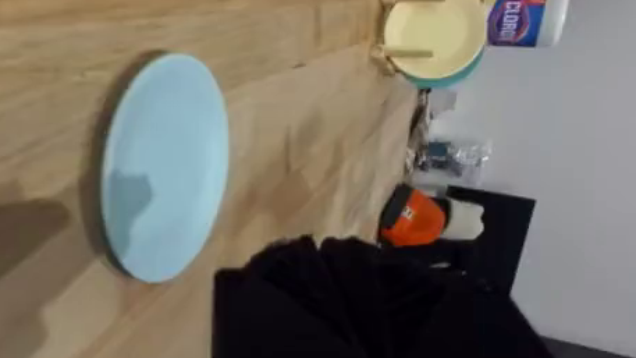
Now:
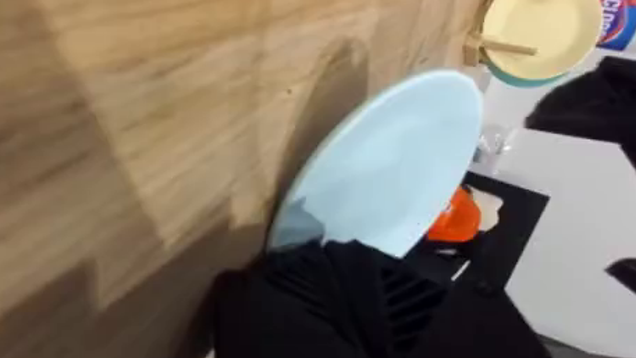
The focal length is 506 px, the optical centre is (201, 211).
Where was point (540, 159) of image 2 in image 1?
[519, 164]
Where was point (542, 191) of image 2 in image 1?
[527, 195]
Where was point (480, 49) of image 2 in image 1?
[387, 58]
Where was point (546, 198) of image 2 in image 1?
[531, 201]
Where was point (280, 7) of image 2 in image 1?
[41, 9]
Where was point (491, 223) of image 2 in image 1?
[476, 230]
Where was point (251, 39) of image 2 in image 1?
[12, 31]
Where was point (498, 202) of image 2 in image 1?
[480, 209]
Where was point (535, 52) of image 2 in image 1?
[431, 54]
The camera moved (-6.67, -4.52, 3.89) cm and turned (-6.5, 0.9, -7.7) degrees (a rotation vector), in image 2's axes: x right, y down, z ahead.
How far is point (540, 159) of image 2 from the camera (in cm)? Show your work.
In image 1: (519, 164)
Lens distortion: small
Corrected for the turn = (519, 164) rotated by (6.5, -0.9, 7.7) degrees = (519, 149)
Shift in x = 519 - 540 = -21 px
Pixels from centre = 519 - 201 = 318 px
Depth = (focal length * move right - pixels from centre * move ahead) / shift = (506 * (-6.67) - 318 * 3.89) / (-21) = (-3375.02 - 1237.02) / (-21) = -4612.04 / (-21) = 219.6 cm
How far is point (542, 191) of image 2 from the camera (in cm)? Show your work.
In image 1: (527, 195)
Lens distortion: small
Corrected for the turn = (527, 195) rotated by (6.5, -0.9, 7.7) degrees = (521, 181)
Shift in x = 521 - 542 = -21 px
Pixels from centre = 521 - 201 = 320 px
Depth = (focal length * move right - pixels from centre * move ahead) / shift = (506 * (-6.67) - 320 * 3.89) / (-21) = (-3375.02 - 1244.8) / (-21) = -4619.82 / (-21) = 220.0 cm
